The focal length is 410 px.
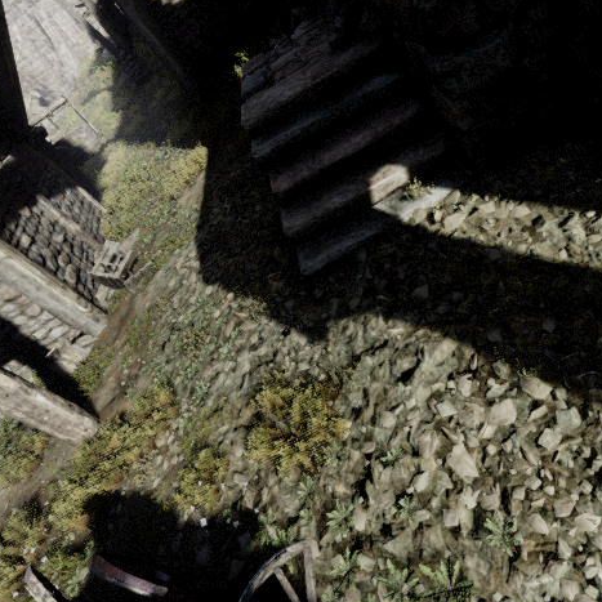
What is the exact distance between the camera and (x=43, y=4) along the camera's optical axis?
86.4ft

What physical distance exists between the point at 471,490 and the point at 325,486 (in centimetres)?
126

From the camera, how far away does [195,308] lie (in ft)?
20.9

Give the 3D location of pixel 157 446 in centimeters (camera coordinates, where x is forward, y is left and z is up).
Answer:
(530, 166, -170)

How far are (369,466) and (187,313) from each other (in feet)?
12.6

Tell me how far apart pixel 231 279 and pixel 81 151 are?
14280 millimetres

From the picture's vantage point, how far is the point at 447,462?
10.5ft

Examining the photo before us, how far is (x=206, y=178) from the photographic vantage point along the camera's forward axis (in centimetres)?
881

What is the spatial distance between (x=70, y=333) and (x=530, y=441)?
745 cm

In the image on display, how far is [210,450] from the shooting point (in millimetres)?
4630

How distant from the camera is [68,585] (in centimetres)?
497

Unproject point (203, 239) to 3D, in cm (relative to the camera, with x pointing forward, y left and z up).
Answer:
(741, 169, 112)

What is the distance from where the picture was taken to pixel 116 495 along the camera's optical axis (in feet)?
17.3

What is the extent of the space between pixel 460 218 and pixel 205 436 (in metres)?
3.75

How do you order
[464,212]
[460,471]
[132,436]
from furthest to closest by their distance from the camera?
1. [132,436]
2. [464,212]
3. [460,471]

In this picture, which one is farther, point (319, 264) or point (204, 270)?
point (204, 270)

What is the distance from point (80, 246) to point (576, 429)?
367 inches

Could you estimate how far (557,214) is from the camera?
3703mm

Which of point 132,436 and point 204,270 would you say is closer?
point 132,436

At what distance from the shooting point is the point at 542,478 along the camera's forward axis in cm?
283

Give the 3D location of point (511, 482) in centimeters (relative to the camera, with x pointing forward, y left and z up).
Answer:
(293, -151, -128)

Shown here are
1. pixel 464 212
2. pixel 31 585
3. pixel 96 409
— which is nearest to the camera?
pixel 31 585

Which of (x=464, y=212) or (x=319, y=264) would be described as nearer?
(x=464, y=212)
